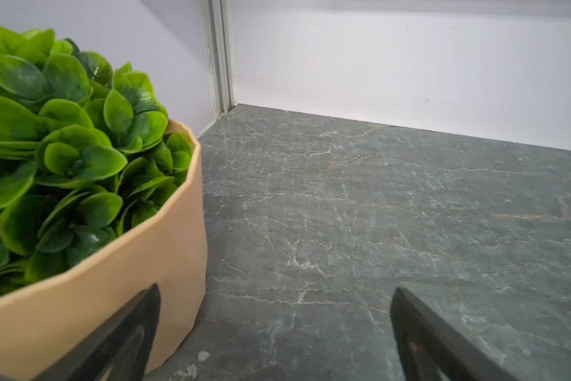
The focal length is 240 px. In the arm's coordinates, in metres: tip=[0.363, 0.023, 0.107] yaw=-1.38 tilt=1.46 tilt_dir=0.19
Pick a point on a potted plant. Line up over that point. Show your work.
Potted plant: at (39, 180)
Going straight down, the gripper lands: below the image
Error right in the image ≈ -0.089 m
Error up in the image ≈ 0.024 m
Image right, in the arm's axes = (cos(yaw), sin(yaw)) = (cos(-1.38), sin(-1.38)) = (0.190, -0.982)
Image up, in the arm's axes = (-sin(yaw), cos(yaw)) = (0.982, 0.190)
Move = error right · image right + error up · image up = -0.089 · (0.190, -0.982) + 0.024 · (0.982, 0.190) = (0.007, 0.092) m
Target = tip + move = (0.363, 0.023) + (0.007, 0.092) = (0.370, 0.115) m
Distance to move = √(0.007² + 0.092²) = 0.092 m
Lined up before the move (within 0.02 m)? 0.092 ≥ 0.02, so no
